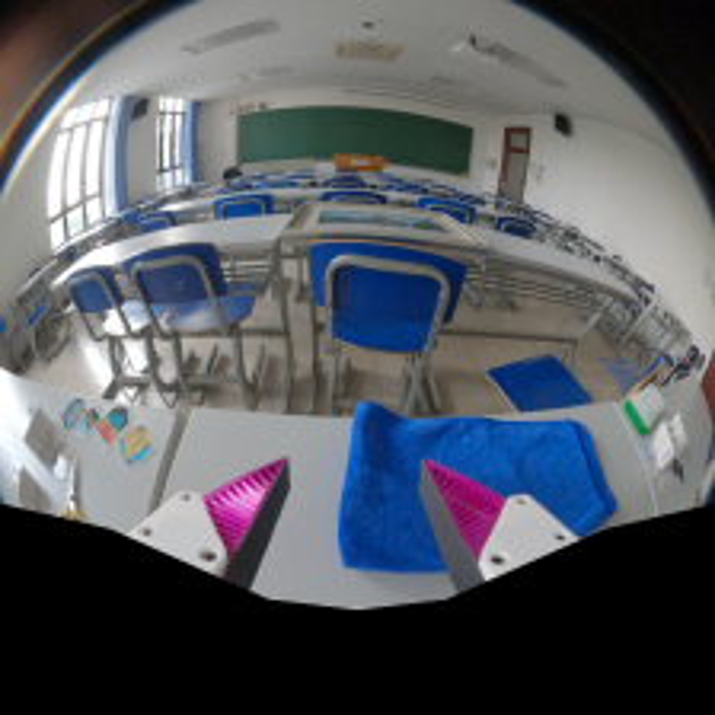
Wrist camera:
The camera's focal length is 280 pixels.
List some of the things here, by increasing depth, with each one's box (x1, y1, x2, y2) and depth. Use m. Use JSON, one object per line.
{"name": "long white desk", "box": [163, 380, 712, 610], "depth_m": 0.162}
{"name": "blue towel", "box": [338, 402, 616, 571], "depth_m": 0.174}
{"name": "blue chair", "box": [124, 243, 265, 409], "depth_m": 0.690}
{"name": "blue chair", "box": [310, 243, 466, 415], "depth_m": 0.704}
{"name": "blue chair", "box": [485, 354, 591, 412], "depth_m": 0.812}
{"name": "blue chair", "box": [137, 211, 176, 233], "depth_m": 1.265}
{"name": "blue chair", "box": [319, 188, 386, 204], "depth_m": 1.398}
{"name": "blue chair", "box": [214, 195, 275, 220], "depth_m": 1.422}
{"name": "blue chair", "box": [418, 198, 476, 223], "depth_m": 1.492}
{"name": "blue chair", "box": [495, 217, 536, 239], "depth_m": 1.547}
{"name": "brown door", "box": [498, 128, 530, 201], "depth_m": 4.109}
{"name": "green chalkboard", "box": [236, 105, 472, 176], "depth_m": 4.595}

